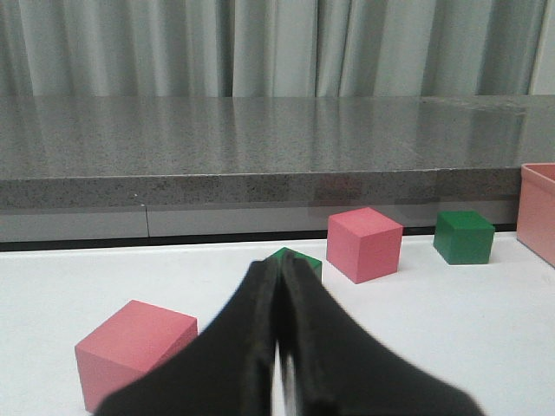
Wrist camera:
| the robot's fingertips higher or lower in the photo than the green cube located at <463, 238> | lower |
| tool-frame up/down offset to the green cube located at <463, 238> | 0.15 metres down |
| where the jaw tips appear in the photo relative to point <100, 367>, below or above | above |
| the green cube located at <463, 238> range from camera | 0.49 metres |
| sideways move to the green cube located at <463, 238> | 0.22 metres to the right |
